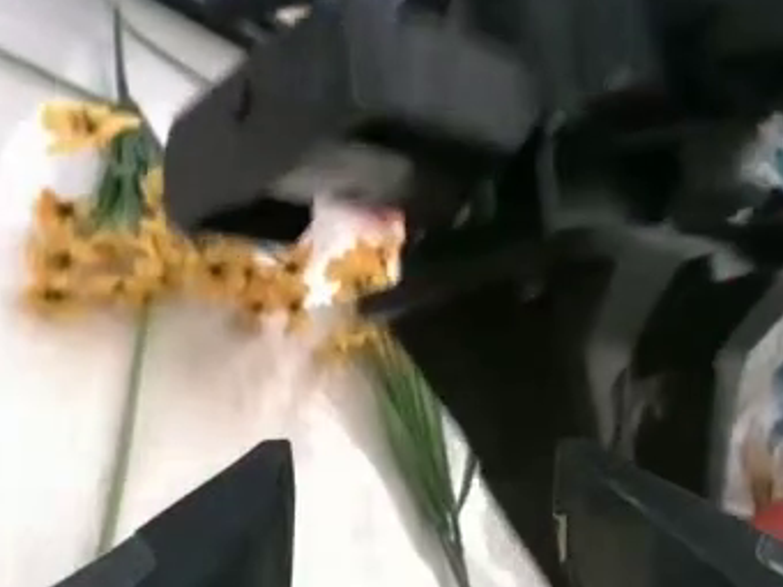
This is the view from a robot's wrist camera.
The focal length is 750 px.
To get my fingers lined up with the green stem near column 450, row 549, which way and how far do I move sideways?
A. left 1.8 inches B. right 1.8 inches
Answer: B
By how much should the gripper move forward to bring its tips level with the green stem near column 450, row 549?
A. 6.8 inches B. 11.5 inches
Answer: B
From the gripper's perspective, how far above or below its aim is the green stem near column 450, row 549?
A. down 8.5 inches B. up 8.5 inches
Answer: A
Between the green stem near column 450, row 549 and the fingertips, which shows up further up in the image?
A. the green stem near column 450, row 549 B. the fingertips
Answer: B
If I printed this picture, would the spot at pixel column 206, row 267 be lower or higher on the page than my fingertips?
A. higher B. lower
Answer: A
